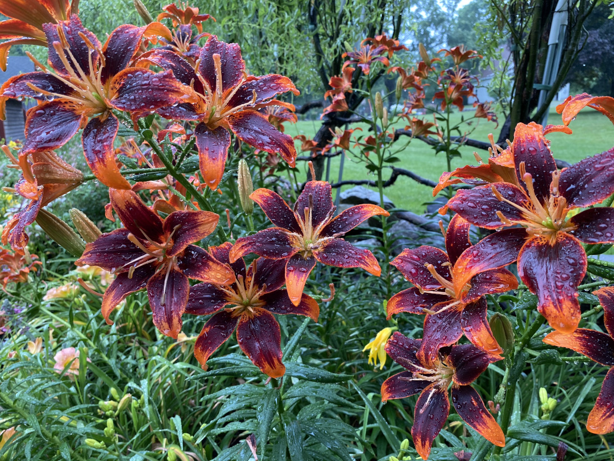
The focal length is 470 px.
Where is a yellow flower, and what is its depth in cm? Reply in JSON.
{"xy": [378, 347], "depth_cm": 66.0}
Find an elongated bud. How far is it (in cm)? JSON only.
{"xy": [245, 186], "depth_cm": 48.1}
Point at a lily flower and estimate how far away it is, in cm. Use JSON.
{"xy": [225, 105], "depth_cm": 41.0}
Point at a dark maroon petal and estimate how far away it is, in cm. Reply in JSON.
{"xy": [555, 278], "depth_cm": 30.6}
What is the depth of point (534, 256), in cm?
32.0
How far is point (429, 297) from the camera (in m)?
0.409
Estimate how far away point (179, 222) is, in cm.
39.0
